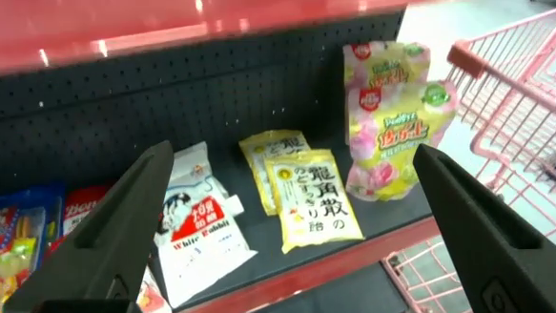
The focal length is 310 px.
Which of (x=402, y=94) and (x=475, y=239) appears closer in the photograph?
(x=475, y=239)

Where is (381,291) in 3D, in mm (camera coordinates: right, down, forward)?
(271, 354, 813)

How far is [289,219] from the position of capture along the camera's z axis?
1.610 ft

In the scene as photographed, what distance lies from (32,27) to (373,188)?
1.605 ft

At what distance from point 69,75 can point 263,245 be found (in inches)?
14.78

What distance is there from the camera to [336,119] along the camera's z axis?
2.258ft

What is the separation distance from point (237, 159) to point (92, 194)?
0.265 m

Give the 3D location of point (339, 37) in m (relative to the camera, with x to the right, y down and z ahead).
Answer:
(0.108, -0.213, 0.570)

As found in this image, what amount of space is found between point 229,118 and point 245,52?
0.128 m

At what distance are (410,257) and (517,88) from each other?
26.48 inches

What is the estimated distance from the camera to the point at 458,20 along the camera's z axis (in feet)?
8.085

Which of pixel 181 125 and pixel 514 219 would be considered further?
pixel 181 125

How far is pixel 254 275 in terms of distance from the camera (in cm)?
45.3

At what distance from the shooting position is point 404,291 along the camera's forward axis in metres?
0.802

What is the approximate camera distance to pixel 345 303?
30.99 inches

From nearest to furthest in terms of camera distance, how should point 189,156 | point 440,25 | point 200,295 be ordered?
point 200,295
point 189,156
point 440,25

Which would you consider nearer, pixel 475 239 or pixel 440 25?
pixel 475 239

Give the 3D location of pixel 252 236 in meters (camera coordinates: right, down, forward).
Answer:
(-0.042, 0.127, 0.495)

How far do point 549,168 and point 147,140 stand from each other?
63.0 cm

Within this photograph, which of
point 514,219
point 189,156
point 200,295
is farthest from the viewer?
point 189,156

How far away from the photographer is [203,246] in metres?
0.447

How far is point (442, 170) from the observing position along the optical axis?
0.111 meters

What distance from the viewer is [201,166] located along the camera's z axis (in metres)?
0.531
